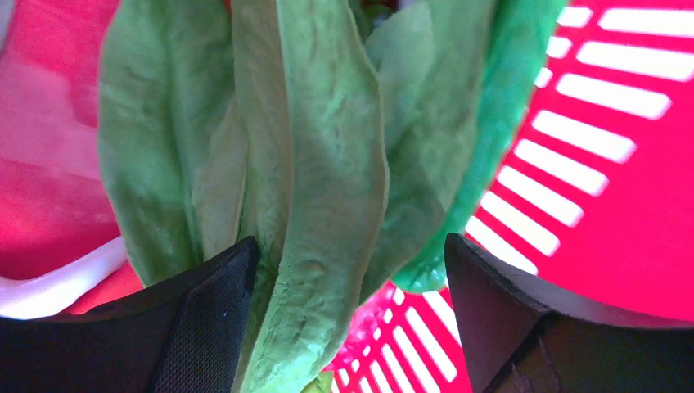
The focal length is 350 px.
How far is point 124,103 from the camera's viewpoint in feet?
0.44

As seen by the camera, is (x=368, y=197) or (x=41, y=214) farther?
(x=41, y=214)

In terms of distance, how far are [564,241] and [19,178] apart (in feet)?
0.78

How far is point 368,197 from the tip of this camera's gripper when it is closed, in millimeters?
30

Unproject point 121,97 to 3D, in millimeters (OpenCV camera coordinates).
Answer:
(-88, -38, 133)

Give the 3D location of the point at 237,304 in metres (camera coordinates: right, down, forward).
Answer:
(-0.039, 0.037, 0.121)

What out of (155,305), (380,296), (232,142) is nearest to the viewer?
(155,305)

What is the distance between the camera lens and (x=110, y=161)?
136 mm

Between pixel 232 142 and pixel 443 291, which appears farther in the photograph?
pixel 443 291

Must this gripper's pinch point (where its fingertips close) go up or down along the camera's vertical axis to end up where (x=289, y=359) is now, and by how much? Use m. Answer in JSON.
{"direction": "down", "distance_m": 0.045}

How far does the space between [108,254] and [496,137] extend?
19.7 centimetres

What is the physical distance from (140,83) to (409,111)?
0.10m

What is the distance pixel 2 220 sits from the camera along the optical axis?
164mm

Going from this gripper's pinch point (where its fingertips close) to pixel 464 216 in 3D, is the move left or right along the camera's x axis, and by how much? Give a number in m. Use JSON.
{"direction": "right", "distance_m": 0.054}

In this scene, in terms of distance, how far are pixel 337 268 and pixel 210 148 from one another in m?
0.07

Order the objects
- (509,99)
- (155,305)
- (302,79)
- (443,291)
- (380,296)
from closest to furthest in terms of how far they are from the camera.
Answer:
(155,305) < (302,79) < (509,99) < (443,291) < (380,296)

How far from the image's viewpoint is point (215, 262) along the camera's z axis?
110mm

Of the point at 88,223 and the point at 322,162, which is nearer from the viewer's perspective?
the point at 322,162

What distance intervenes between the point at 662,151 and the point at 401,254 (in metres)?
0.10

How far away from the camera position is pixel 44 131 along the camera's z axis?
0.15 m

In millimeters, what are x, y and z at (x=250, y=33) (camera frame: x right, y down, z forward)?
(-34, -54, 116)

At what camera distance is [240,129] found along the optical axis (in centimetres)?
13.0

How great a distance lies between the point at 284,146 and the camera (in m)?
0.12

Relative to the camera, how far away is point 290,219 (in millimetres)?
124

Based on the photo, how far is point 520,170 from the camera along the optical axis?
164mm

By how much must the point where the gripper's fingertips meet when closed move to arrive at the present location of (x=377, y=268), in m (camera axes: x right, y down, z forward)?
(0.011, 0.011, 0.000)

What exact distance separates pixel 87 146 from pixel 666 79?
238mm
